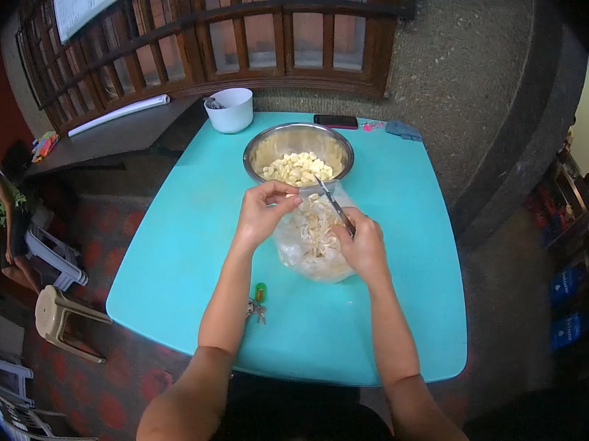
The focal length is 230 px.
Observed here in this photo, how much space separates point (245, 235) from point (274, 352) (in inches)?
9.50

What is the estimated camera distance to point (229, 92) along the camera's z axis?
73.8cm

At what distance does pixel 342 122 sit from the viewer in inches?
30.88

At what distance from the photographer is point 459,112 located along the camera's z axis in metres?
0.683

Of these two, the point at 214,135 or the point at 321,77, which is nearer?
the point at 321,77

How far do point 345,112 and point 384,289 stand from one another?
2.504 feet

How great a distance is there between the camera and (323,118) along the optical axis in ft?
2.645

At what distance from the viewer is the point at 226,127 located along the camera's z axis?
0.753 m

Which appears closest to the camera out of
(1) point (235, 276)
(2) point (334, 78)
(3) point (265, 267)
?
(1) point (235, 276)

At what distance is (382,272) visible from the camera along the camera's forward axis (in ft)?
0.977

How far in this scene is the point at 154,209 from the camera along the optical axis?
588mm

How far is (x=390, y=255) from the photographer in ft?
1.631

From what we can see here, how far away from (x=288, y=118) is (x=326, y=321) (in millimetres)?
740

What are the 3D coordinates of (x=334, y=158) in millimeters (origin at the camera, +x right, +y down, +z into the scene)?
(103, -158, 558)

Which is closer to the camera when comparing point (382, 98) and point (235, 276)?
point (235, 276)

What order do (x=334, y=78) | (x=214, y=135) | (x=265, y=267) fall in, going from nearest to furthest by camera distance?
(x=265, y=267) → (x=334, y=78) → (x=214, y=135)

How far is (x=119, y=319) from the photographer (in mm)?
389

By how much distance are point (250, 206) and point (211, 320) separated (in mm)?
190

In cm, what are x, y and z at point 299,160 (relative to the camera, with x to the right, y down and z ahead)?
(1.4, -17.6, 65.2)

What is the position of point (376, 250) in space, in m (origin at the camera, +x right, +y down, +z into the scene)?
(0.114, 0.042, 0.301)

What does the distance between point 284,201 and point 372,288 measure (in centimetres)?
18.5

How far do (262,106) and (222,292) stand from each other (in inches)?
32.03

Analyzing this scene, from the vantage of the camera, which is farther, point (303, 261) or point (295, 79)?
point (295, 79)
